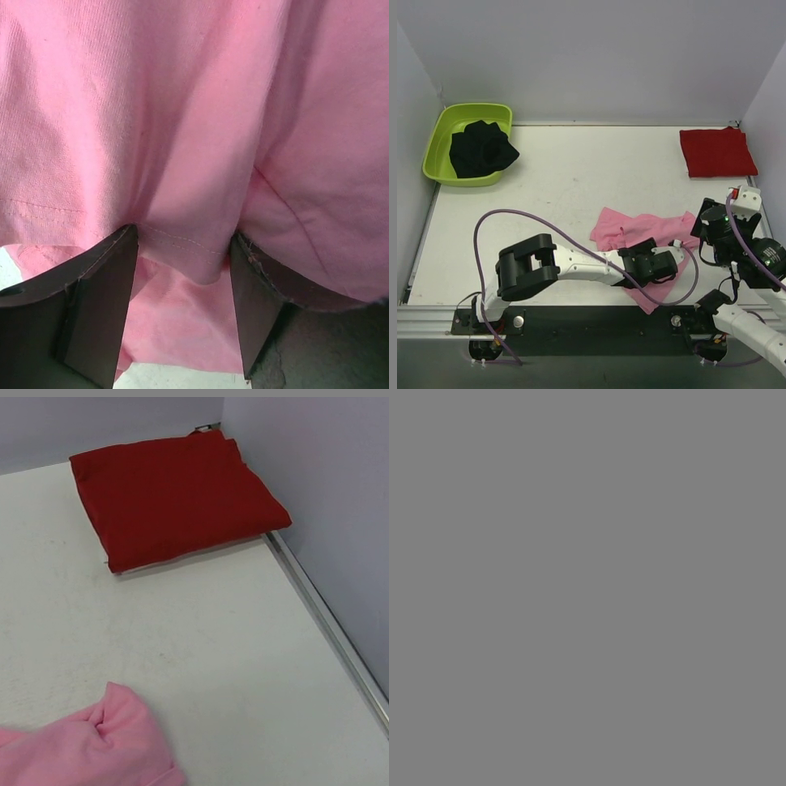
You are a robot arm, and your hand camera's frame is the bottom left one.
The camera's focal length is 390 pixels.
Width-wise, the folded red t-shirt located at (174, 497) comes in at 21.2cm.
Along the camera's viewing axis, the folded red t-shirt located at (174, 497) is 45.7cm out.
